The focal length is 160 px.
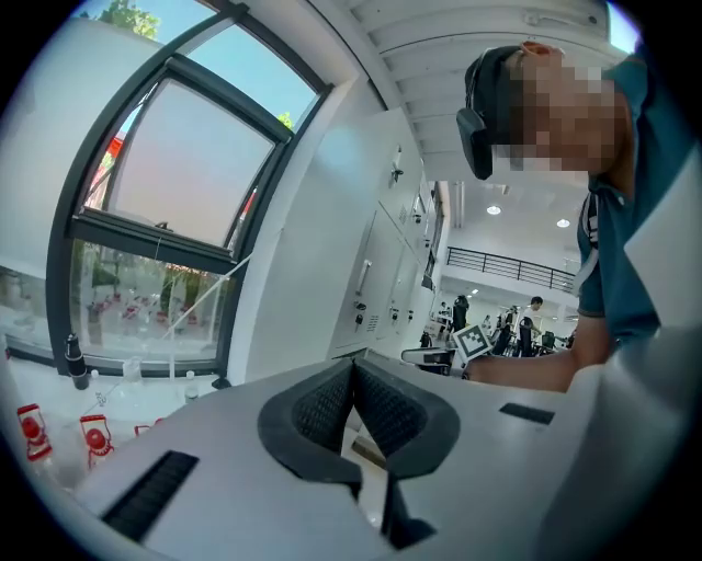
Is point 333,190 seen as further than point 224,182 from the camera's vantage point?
No

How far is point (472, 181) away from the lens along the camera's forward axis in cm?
155.5

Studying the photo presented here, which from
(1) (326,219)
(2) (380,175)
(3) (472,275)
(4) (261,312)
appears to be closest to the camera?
(2) (380,175)

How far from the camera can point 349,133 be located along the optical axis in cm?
61.9

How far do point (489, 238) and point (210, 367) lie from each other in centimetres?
752.8

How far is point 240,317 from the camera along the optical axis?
2.666ft

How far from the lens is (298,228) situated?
64.9 cm

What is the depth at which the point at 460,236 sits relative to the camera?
5.625 m

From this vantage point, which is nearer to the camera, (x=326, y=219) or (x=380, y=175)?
(x=380, y=175)

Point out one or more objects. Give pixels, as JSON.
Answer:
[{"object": "window", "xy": [165, 185]}]

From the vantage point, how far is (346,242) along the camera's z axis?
0.495 meters

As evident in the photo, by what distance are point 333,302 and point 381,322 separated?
0.337m

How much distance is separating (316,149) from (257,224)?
53.0 centimetres

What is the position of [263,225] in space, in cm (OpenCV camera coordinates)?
(-51.1, -30.7, 85.7)

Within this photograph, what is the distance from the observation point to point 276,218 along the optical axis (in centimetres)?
77.7

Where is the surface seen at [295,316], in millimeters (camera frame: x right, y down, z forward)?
(-205, 135, 564)

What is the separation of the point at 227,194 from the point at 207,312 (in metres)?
0.770

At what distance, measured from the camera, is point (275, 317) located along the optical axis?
2.063 feet
